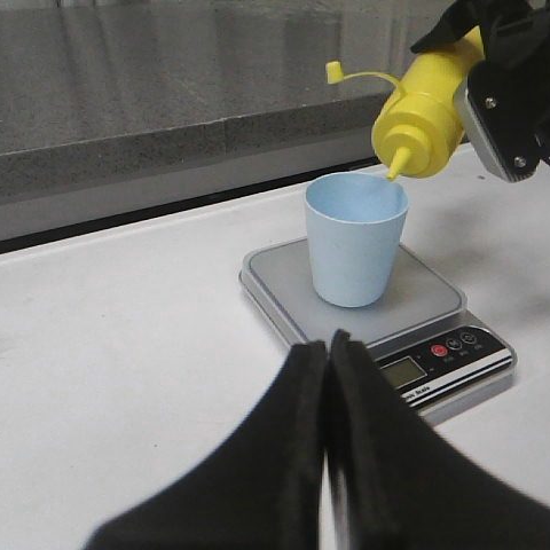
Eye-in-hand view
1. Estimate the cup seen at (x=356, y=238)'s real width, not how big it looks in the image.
Around 7 centimetres across.
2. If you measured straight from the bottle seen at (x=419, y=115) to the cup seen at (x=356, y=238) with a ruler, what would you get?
9 centimetres or so.
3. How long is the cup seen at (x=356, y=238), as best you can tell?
Maybe 10 centimetres.
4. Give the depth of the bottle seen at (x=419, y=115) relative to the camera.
38 centimetres.
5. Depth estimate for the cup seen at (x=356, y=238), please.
Maybe 38 centimetres.
